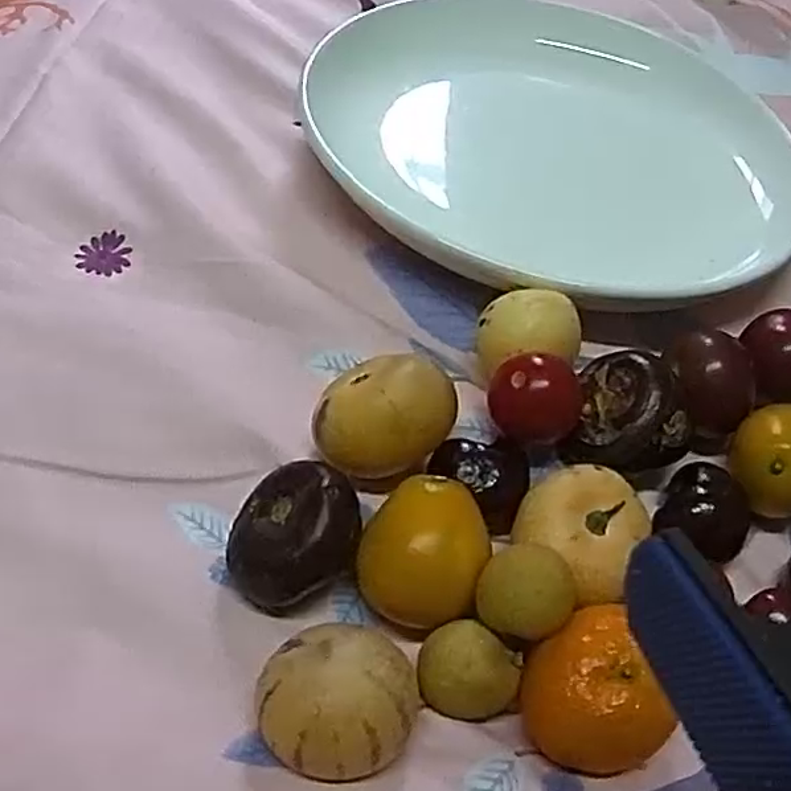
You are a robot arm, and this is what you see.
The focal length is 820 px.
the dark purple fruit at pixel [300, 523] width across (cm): 4
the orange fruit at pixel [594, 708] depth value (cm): 17
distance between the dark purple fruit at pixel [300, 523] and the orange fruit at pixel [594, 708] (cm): 9
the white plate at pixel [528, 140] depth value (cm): 39
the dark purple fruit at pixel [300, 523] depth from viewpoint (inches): 9
